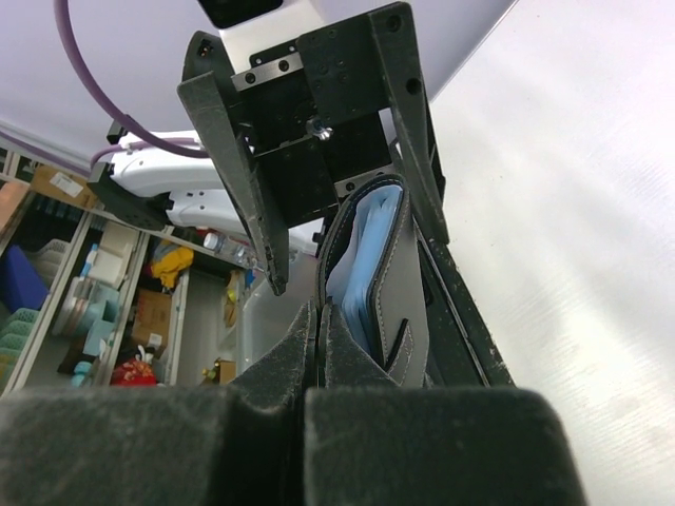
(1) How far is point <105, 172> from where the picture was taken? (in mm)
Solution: Close to 438 mm.
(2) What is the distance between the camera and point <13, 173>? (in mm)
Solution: Roughly 2097 mm.
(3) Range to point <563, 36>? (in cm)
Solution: The depth is 51.0 cm.
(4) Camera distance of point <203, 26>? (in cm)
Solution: About 61.2 cm from the camera.
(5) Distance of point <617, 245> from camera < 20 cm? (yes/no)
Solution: no
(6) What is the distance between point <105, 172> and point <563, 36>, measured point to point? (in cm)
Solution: They're about 56.5 cm apart.
